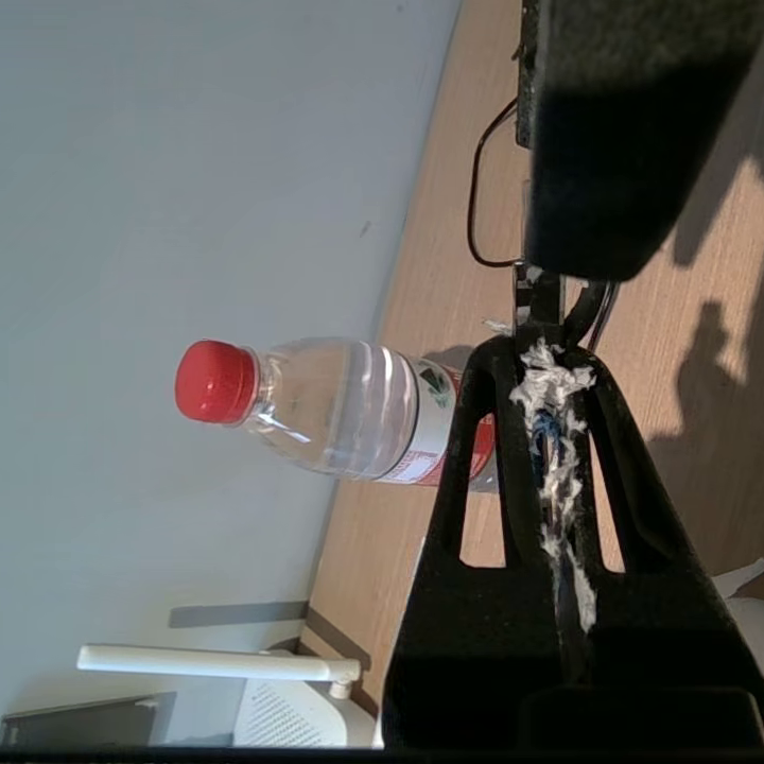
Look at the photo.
pixel of the white router = (283,712)
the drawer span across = can't see any drawer
red cap pixel = (215,382)
